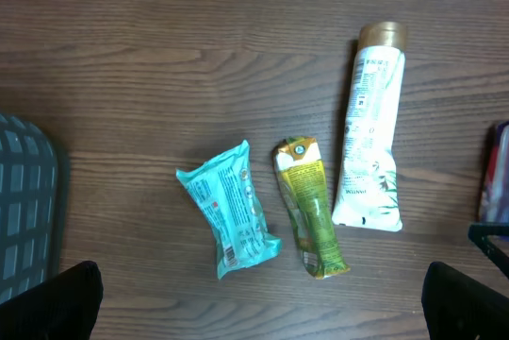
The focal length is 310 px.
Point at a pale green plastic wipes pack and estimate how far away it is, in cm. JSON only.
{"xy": [219, 184], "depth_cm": 31.6}
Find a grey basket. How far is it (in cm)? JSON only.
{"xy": [5, 152], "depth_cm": 24.0}
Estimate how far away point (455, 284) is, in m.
0.075
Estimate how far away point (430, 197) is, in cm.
34.2
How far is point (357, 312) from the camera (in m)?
0.344
